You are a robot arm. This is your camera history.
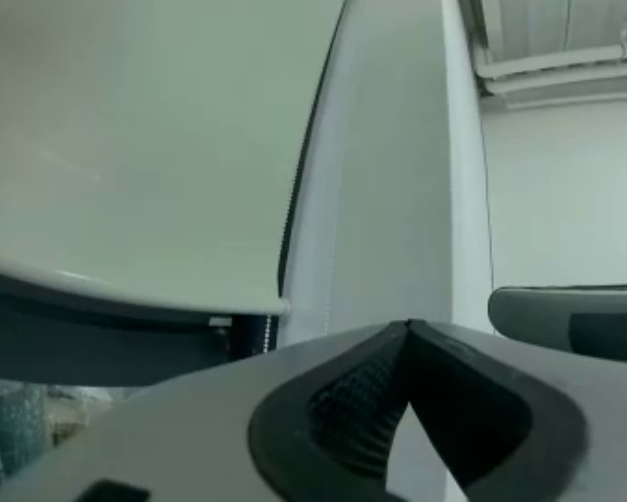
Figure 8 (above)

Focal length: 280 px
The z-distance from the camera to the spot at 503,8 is 98.9 cm.
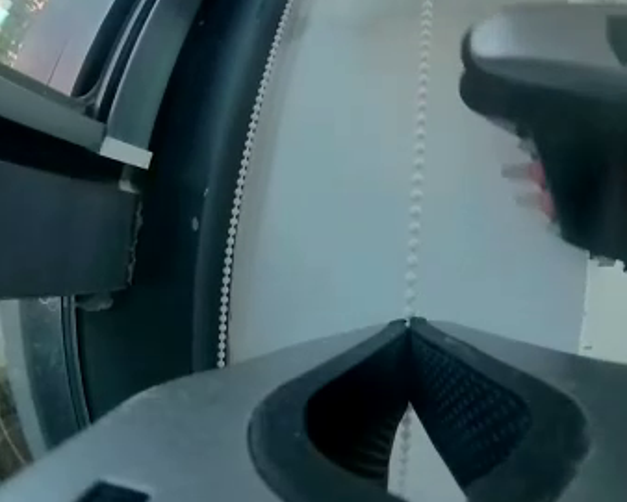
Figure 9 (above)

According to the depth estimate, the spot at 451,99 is 14.2 cm from the camera.
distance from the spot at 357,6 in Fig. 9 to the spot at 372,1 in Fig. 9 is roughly 1.3 cm
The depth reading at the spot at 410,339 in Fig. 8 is 10.2 cm.
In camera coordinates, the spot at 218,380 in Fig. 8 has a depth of 8.0 cm.
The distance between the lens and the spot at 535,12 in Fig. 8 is 91.5 cm.
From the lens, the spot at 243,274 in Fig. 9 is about 18.7 cm away.
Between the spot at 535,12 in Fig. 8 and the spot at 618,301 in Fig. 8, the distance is 202.4 cm.
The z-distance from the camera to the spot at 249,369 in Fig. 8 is 8.5 cm.
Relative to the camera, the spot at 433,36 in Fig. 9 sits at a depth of 14.2 cm.
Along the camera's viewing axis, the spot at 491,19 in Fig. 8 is 97.2 cm out.
